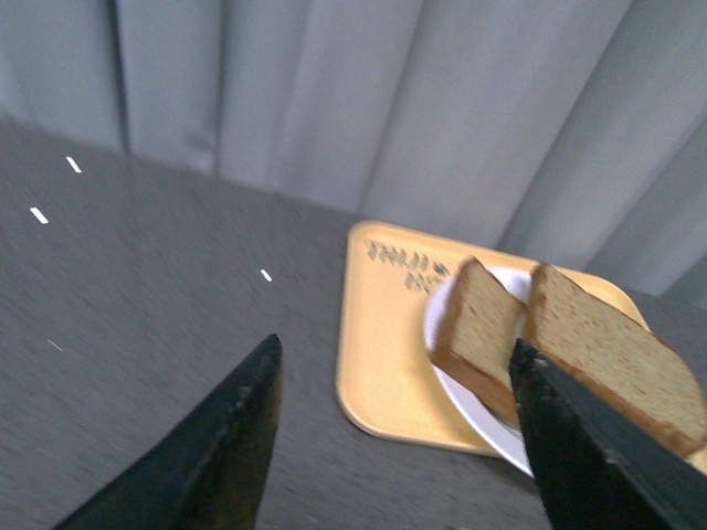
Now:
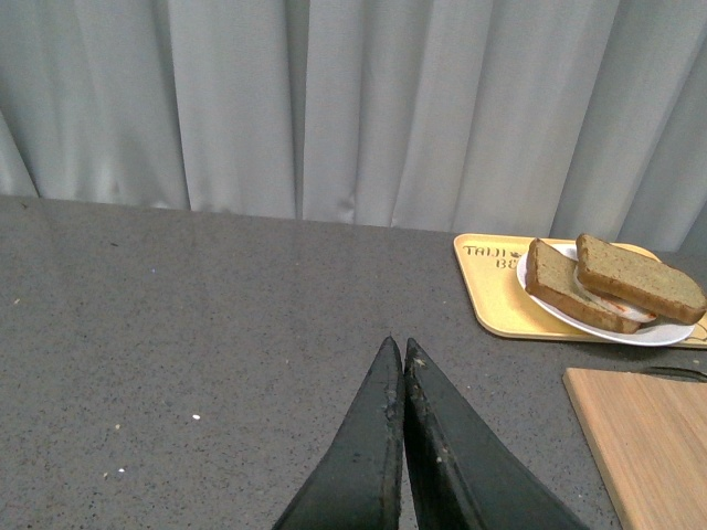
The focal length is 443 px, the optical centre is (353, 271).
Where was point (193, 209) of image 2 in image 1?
out of view
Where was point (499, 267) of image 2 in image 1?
[409, 288]
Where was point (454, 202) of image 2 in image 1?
[366, 171]
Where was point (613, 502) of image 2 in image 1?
out of view
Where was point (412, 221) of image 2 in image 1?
[301, 188]
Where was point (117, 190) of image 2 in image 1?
out of view
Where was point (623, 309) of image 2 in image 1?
hidden
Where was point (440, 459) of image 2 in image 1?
on the gripper
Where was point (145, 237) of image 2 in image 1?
out of view
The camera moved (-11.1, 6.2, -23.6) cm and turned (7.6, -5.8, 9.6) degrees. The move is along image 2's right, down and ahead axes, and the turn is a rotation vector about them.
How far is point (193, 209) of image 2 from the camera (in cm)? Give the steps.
In image 1: out of view, so can't triangulate
Depth by eye ≈ 72.6 cm
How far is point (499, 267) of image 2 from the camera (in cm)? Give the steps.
In image 1: (409, 288)
Lens distortion: small
Without the rotation = (409, 288) rotated by (-7.6, 5.8, -9.6) degrees = (463, 334)
Parallax in y = 334 - 267 = 67 px
Pixels from centre = 334 - 271 = 63 px
Depth = (focal length × move down - pixels from centre × move ahead) / parallax = (443 × 6.2 - 63 × (-23.6)) / 67 = (2746.6 - (-1486.8)) / 67 = 4233.4 / 67 = 63.2 cm
